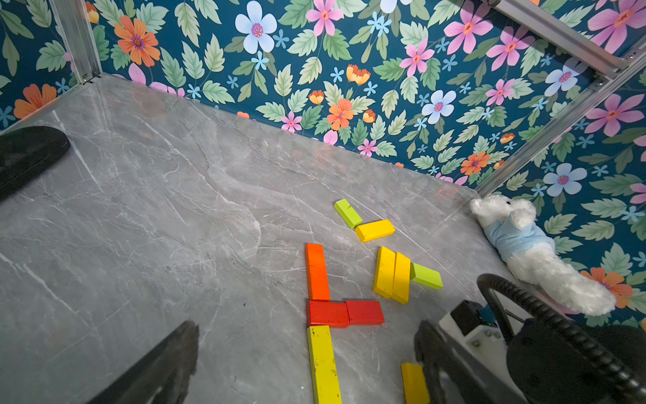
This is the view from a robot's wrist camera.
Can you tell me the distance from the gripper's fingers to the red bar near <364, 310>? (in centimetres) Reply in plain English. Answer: The gap between the jaw tips and the red bar near <364, 310> is about 27.7 cm.
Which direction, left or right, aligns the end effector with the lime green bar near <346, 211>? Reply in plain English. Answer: Aligning the TCP with the lime green bar near <346, 211> requires a shift to the right.
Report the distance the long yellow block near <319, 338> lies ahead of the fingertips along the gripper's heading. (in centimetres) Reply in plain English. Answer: The axial distance from the jaws to the long yellow block near <319, 338> is 12.6 cm.
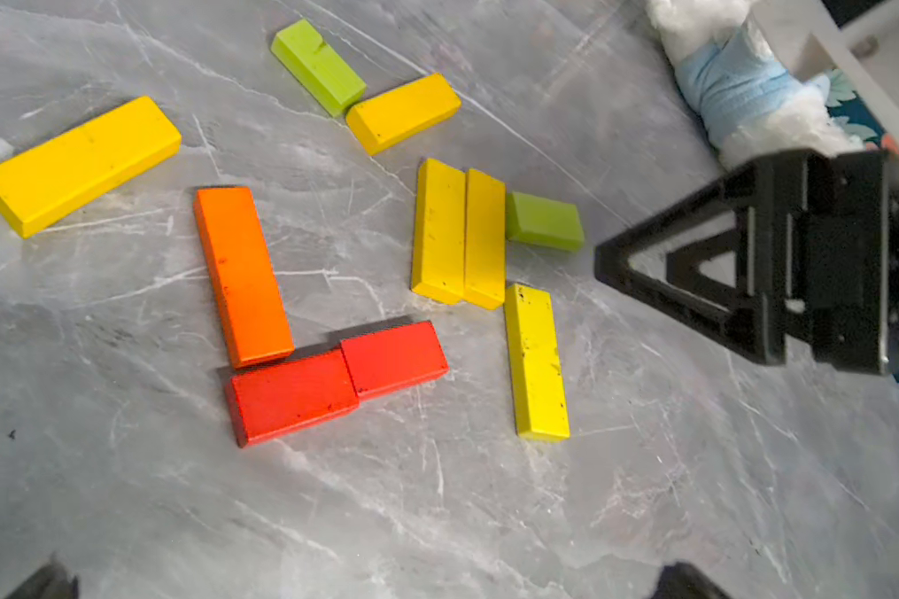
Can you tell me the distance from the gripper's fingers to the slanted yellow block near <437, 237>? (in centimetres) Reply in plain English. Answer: The gap between the jaw tips and the slanted yellow block near <437, 237> is about 28.5 cm.
